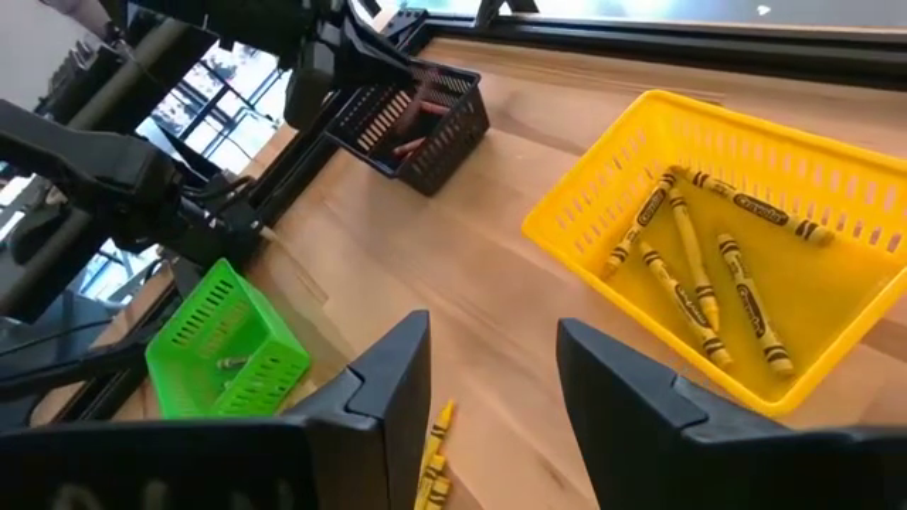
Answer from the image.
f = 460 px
**Question:** How much approach distance remains between the fingertips and the yellow crayon at x=713, y=347?
**Answer:** 10 centimeters

**Question:** In gripper-forward terms, how far away is the black bin at x=363, y=129 from the tips?
**Answer:** 40 centimeters

**Question:** Is the target, the black bin at x=363, y=129, left or right of where the fingers are?
**Answer:** left

**Question:** Does the yellow crayon at x=713, y=347 lie left or right of the jaws?
**Answer:** right

**Question:** My hand camera: how far up or down to the yellow crayon at x=713, y=347 from my aim?
**Answer:** down 6 centimeters

